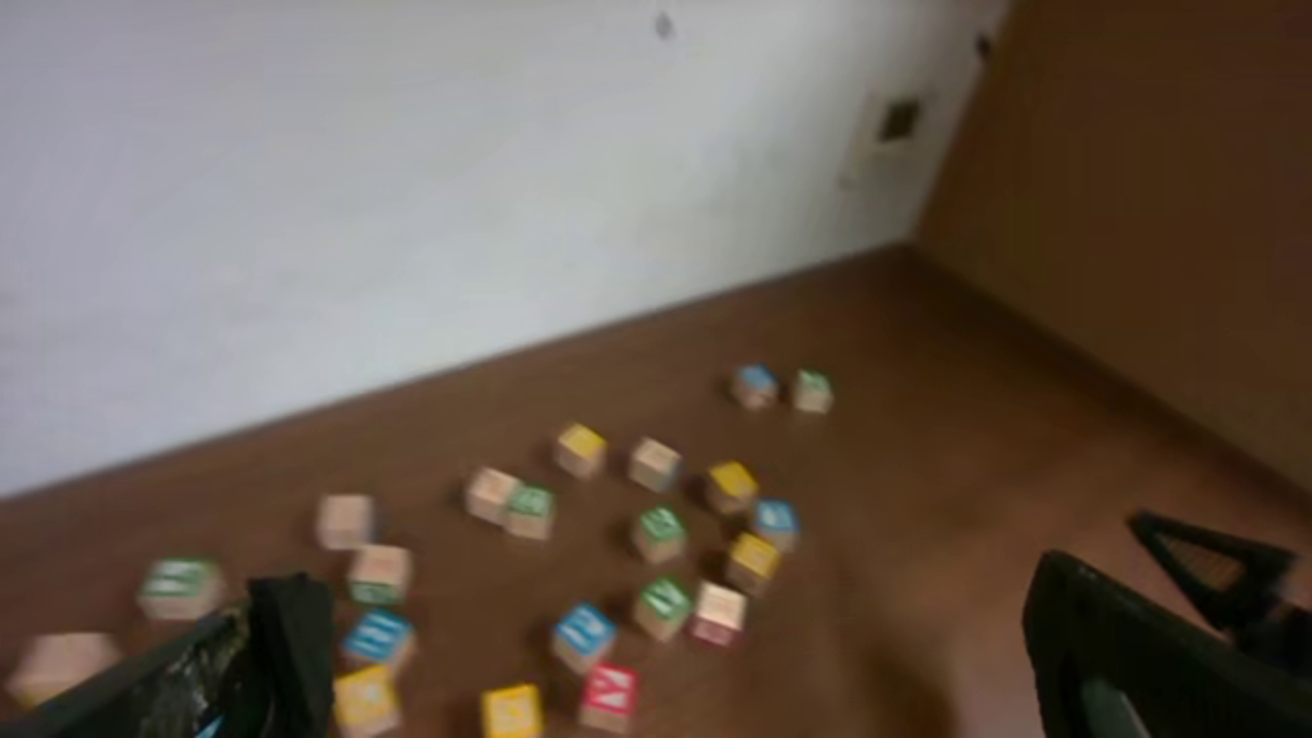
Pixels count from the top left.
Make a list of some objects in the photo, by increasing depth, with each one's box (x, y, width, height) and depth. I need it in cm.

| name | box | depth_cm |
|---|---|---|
| wooden alphabet block | [8, 633, 113, 74] | 39.9 |
| wooden alphabet block | [580, 664, 58, 70] | 43.6 |
| wooden alphabet block | [342, 611, 74, 68] | 44.5 |
| wooden alphabet block | [137, 558, 86, 63] | 44.6 |
| wooden alphabet block | [554, 603, 61, 71] | 46.9 |
| wooden alphabet block | [348, 545, 64, 60] | 47.9 |
| wooden alphabet block | [633, 578, 60, 64] | 49.5 |
| wooden alphabet block | [691, 582, 55, 64] | 50.1 |
| wooden alphabet block | [316, 494, 59, 55] | 50.8 |
| wooden alphabet block | [726, 533, 53, 64] | 54.1 |
| wooden alphabet block | [504, 486, 52, 55] | 54.5 |
| wooden alphabet block | [633, 506, 54, 58] | 54.7 |
| wooden alphabet block | [465, 467, 56, 58] | 55.1 |
| wooden alphabet block | [707, 461, 51, 54] | 59.8 |
| wooden alphabet block | [556, 424, 51, 56] | 60.4 |
| wooden alphabet block | [629, 439, 52, 53] | 60.4 |
| wooden alphabet block | [732, 365, 47, 45] | 72.2 |
| wooden alphabet block | [791, 371, 41, 43] | 72.9 |

